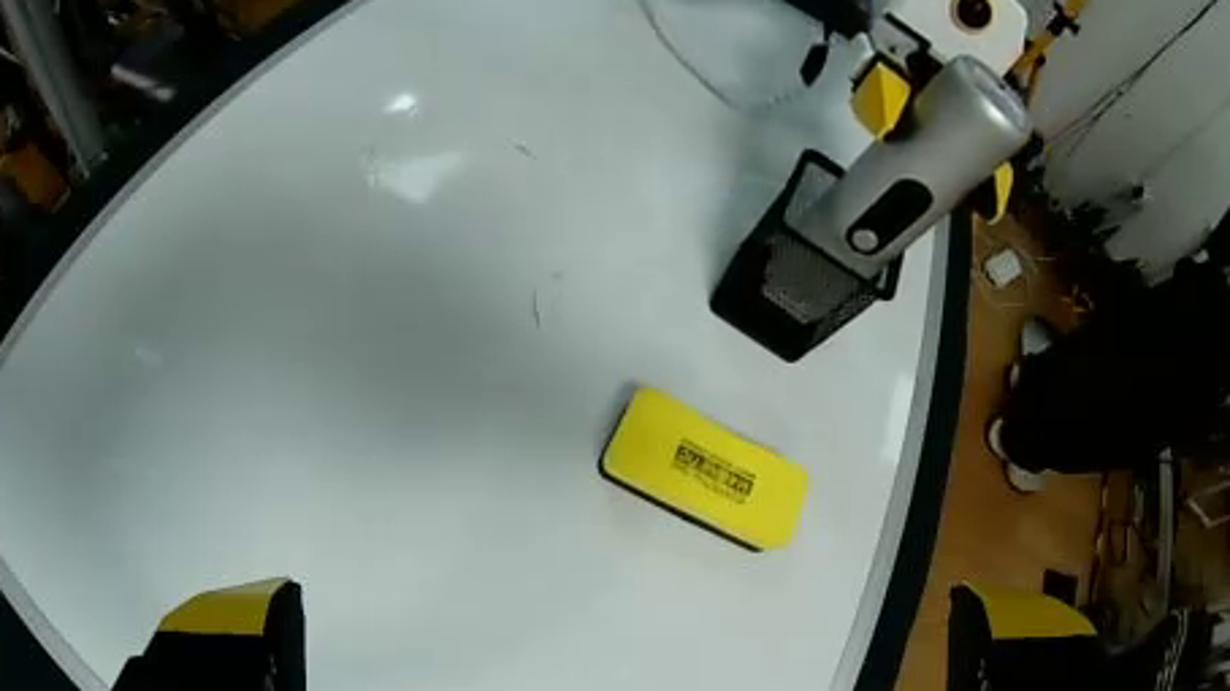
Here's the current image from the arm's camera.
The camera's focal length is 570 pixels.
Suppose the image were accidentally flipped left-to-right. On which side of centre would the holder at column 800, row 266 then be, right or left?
Left

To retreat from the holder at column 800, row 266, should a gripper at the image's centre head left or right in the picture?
Left

